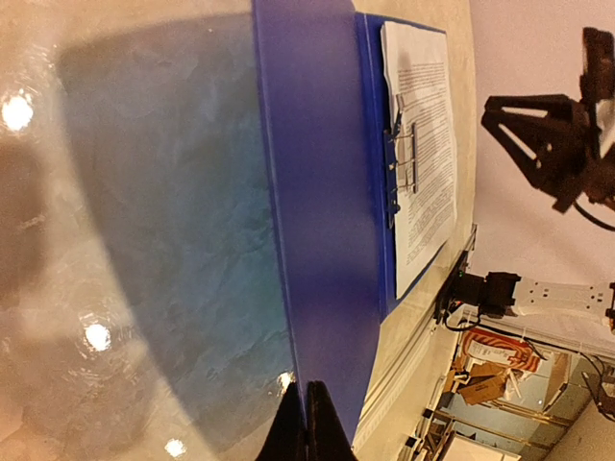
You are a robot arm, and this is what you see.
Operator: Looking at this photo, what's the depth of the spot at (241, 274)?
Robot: 181 mm
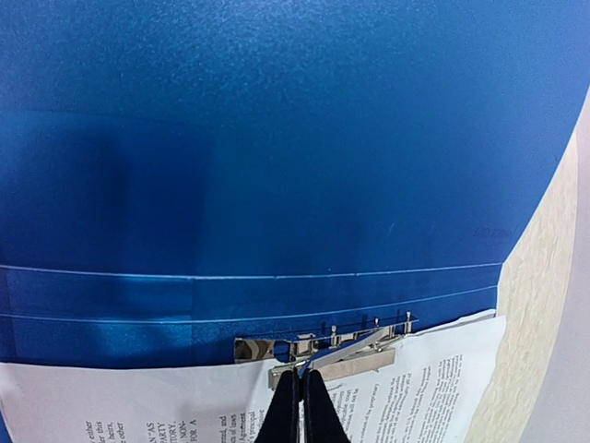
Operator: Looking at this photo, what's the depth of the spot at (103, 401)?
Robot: 89 mm
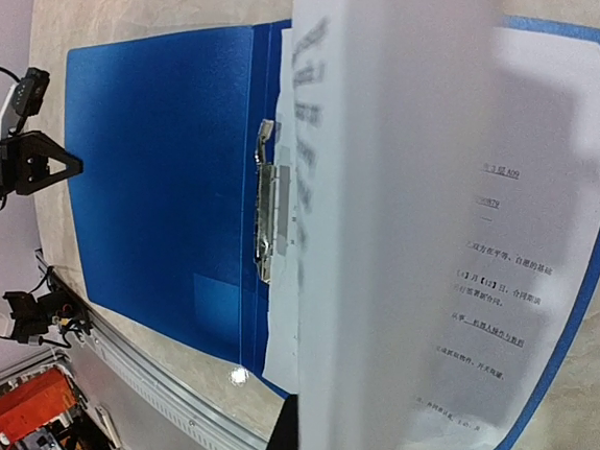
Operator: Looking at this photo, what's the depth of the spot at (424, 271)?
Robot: 212 mm
